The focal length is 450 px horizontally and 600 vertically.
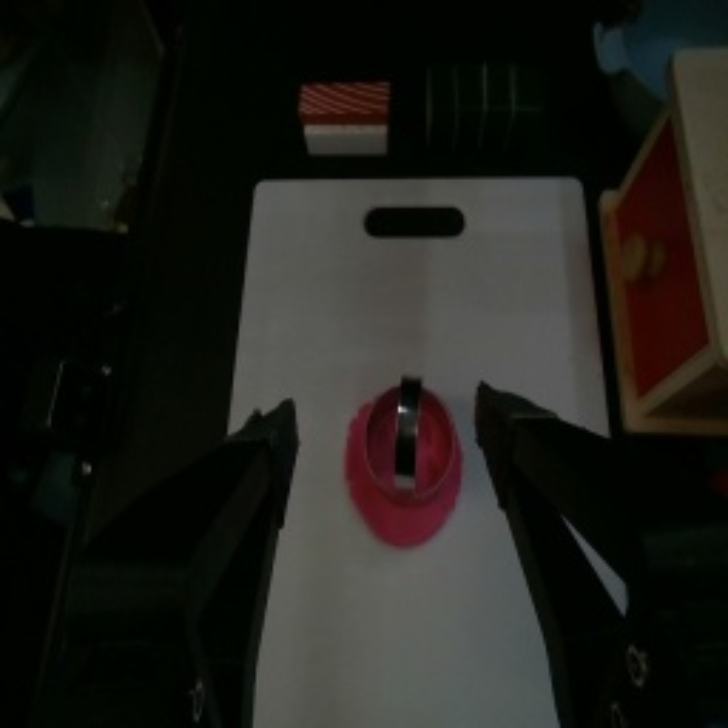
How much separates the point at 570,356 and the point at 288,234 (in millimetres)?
221

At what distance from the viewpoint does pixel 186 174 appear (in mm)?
366

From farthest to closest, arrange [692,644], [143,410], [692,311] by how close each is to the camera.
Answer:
1. [143,410]
2. [692,311]
3. [692,644]

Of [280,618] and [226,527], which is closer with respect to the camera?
[226,527]

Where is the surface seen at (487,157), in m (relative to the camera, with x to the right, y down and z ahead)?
(0.100, -0.123, 0.351)

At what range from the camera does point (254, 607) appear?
106 millimetres

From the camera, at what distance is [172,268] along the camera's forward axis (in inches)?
13.81

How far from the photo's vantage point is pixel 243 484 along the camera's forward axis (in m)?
0.095

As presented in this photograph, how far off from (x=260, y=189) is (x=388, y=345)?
14.3 centimetres

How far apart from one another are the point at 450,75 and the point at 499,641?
0.309m

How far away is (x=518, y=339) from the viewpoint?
321 mm

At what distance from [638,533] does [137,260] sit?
1.213ft

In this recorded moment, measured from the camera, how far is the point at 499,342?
1.056 ft

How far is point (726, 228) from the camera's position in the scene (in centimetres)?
21.5

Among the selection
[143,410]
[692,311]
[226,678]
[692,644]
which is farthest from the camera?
[143,410]

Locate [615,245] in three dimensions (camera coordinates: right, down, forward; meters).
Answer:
(0.184, -0.064, 0.319)

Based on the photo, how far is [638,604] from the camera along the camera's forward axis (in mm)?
73

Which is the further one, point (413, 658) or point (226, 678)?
point (413, 658)

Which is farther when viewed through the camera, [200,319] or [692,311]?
[200,319]

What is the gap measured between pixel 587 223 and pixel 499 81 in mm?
106

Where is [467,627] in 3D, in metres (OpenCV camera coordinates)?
(0.069, 0.127, 0.286)

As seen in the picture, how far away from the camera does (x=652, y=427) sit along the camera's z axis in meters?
0.294

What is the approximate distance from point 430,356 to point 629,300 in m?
0.138
